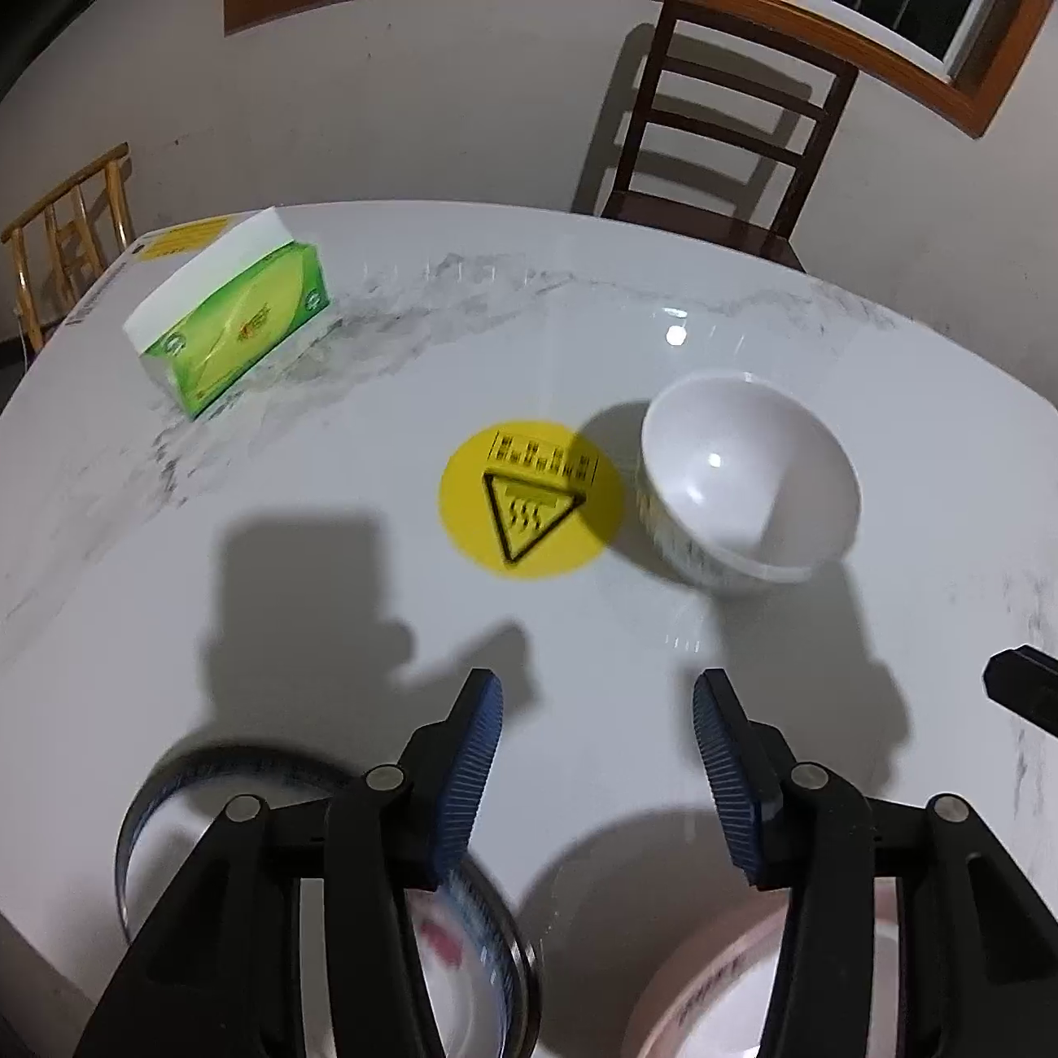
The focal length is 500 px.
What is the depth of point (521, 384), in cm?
29.4
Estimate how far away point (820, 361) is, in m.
0.36
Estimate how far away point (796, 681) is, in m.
0.24
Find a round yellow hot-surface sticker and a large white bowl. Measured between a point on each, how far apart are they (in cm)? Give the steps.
Round yellow hot-surface sticker: pixel (532, 501), depth ≈ 26.0 cm
Large white bowl: pixel (749, 494), depth ≈ 28.8 cm
Offset across the image ≈ 12.5 cm
Depth offset = 28.8 − 26.0 = 2.8 cm
Total distance = √(offset across the image² + depth offset²) = √(12.5² + 2.8²) = 12.8 cm
